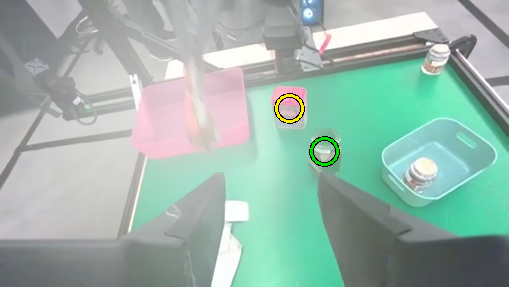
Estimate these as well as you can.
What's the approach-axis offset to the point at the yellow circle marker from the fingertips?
0.411 metres
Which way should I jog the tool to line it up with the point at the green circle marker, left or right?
right
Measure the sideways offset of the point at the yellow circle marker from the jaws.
0.060 metres to the right
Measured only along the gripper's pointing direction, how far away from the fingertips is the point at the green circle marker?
0.275 metres
